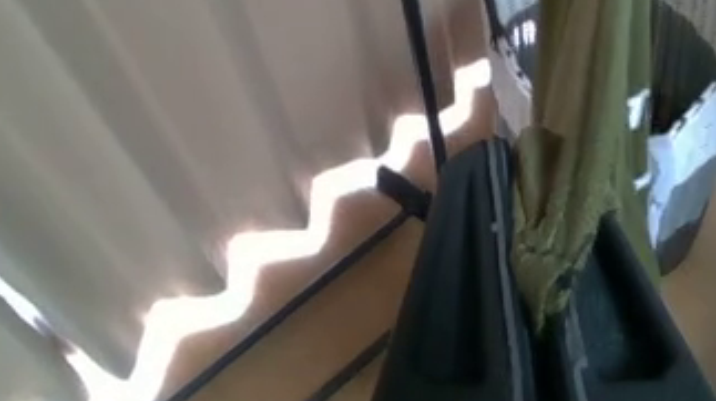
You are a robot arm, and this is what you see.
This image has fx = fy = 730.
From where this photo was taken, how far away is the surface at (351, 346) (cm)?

Roughly 114cm.

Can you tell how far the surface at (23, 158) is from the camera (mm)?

I'd say 914mm.

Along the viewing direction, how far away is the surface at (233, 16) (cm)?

It's 99cm away.

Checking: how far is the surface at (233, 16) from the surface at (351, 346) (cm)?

roughly 52cm

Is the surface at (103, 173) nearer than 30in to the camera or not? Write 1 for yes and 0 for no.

0

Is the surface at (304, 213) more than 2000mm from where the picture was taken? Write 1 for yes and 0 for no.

0

